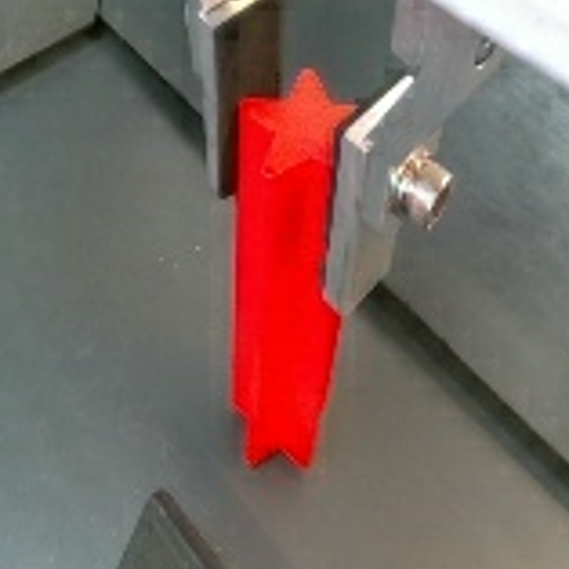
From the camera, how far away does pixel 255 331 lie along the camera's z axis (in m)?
0.167

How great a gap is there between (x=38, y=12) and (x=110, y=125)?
2.51 inches

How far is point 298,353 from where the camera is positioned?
0.171 m

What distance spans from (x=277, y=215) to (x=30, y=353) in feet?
0.421

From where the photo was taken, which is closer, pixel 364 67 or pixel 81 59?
pixel 364 67

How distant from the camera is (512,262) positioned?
223 mm

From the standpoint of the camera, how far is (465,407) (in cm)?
23.1

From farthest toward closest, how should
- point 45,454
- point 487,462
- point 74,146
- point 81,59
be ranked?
point 81,59
point 74,146
point 487,462
point 45,454

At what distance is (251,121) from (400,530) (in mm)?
123

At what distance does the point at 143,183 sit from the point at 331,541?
0.156 metres

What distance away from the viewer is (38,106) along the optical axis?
0.294m

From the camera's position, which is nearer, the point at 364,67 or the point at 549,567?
the point at 549,567

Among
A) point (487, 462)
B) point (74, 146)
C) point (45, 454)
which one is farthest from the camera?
point (74, 146)

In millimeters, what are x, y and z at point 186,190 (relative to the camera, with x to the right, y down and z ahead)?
(-48, -34, 276)

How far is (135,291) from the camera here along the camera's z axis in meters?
0.242

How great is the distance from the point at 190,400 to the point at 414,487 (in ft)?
0.291

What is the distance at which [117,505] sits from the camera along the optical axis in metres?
0.194

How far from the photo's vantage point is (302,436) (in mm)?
195

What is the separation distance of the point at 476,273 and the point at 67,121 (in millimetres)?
207

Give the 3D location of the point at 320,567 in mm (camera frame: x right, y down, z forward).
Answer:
(12, 73, 191)

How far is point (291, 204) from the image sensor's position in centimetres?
14.6

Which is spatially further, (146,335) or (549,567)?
(146,335)

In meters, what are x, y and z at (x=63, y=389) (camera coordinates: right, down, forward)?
(-0.086, 0.031, 0.214)
